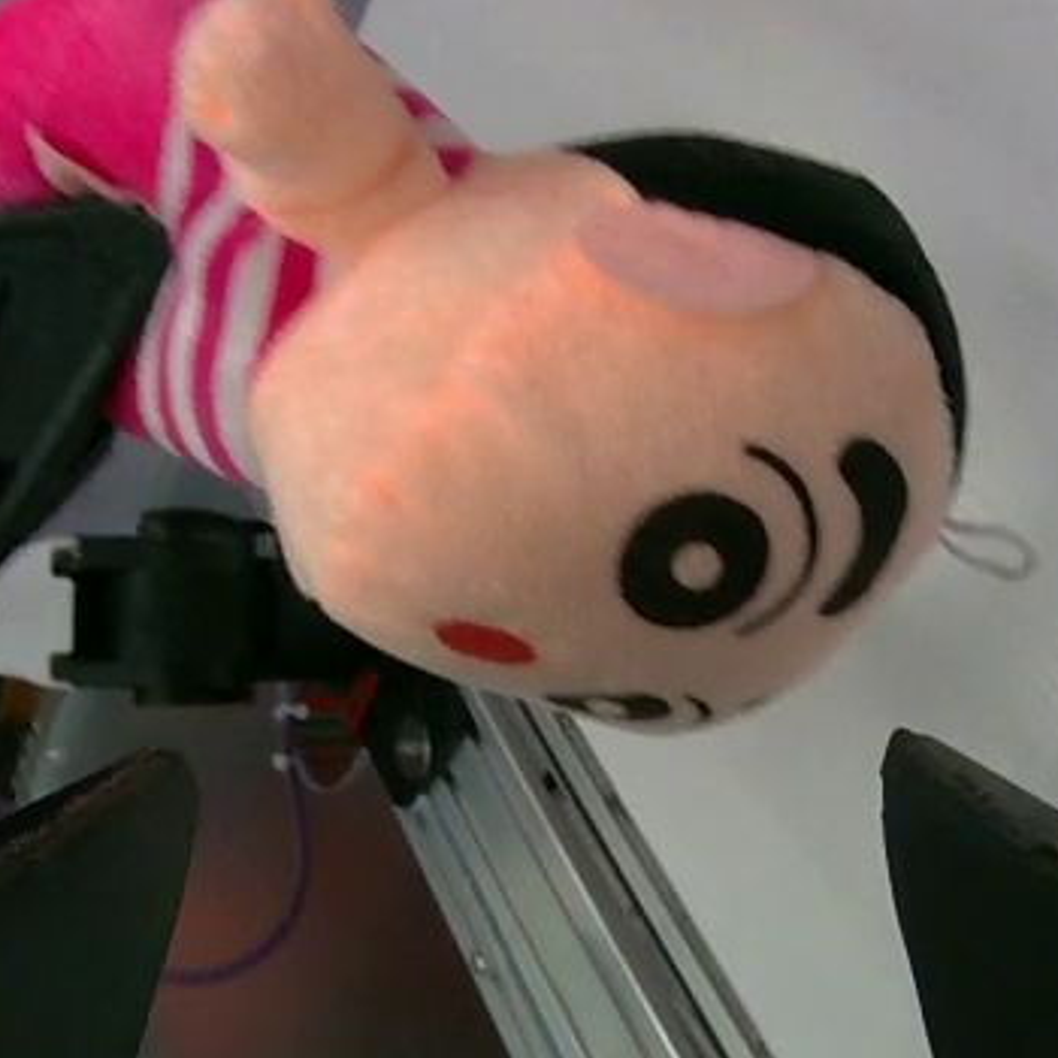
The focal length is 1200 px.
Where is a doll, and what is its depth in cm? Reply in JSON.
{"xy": [593, 421], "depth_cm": 14.7}
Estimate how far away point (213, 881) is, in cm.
75.5
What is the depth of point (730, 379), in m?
0.15
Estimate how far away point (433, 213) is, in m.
0.16
